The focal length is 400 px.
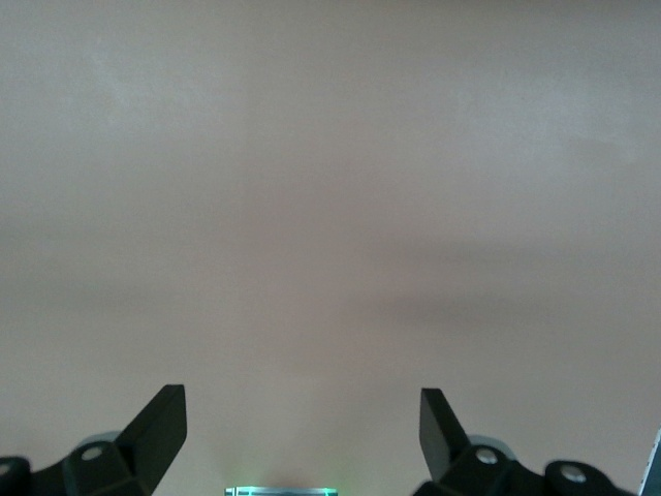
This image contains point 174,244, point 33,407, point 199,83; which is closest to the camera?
point 199,83

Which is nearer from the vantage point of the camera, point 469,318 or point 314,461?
point 469,318

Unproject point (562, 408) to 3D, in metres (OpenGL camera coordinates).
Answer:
(0.397, -0.276, -0.687)

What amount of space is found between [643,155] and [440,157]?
310 mm

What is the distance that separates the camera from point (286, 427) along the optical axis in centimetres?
66.5

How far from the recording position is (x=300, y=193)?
1.891 feet

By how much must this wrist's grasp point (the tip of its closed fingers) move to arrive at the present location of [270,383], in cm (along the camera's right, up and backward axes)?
(-9.1, -15.7, -48.1)

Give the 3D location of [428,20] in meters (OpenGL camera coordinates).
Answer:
(0.128, 0.308, -0.533)

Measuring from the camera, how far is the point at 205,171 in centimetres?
56.2

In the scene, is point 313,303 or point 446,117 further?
point 313,303

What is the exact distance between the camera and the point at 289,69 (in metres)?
0.537

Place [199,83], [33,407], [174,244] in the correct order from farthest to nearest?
1. [33,407]
2. [174,244]
3. [199,83]

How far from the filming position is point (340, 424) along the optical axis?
67.0 centimetres

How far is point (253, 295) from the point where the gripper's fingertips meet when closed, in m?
0.458

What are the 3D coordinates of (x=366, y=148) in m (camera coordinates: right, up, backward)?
(0.047, 0.144, -0.567)

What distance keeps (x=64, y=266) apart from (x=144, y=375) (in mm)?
205

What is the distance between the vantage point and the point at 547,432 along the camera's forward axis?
0.696 meters

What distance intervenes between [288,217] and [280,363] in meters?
0.235

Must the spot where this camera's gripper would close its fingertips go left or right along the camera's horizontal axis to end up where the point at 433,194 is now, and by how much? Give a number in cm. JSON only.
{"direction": "right", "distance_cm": 15.8}

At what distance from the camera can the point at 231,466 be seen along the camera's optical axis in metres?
0.678

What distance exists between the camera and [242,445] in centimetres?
66.9

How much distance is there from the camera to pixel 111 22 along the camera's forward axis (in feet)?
1.677

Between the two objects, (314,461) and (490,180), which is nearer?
(490,180)

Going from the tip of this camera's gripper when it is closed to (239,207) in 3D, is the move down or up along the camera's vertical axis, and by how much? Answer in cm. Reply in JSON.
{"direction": "up", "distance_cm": 12.1}

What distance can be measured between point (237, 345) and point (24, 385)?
33.9 cm

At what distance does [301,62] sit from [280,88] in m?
0.044

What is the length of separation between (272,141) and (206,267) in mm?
209
